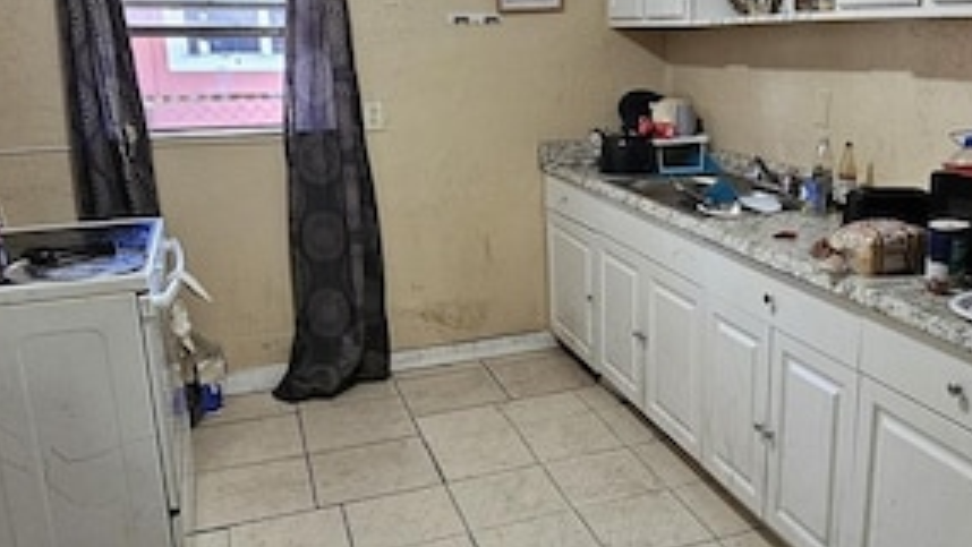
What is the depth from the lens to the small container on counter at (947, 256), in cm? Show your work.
Opposite edges: (952, 218), (941, 294)
Real size across the view ≈ 17.1 cm
Size in pixels = √((952 - 941)² + (294 - 218)²) = 77 px
Focal length ≈ 860 px
Depth = focal length · real size / size in pixels = 860 · 17.1 / 77 = 191.0 cm
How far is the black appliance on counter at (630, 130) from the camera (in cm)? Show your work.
Opposite edges: (632, 89), (632, 175)
Real size across the view ≈ 35.2 cm
Size in pixels = 175 - 89 = 86 px
Depth = focal length · real size / size in pixels = 860 · 35.2 / 86 = 352.0 cm
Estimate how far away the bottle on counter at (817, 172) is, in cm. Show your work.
Opposite edges: (819, 139), (823, 215)
Real size across the view ≈ 24.8 cm
Size in pixels = √((823 - 819)² + (215 - 139)²) = 76 px
Depth = focal length · real size / size in pixels = 860 · 24.8 / 76 = 280.6 cm
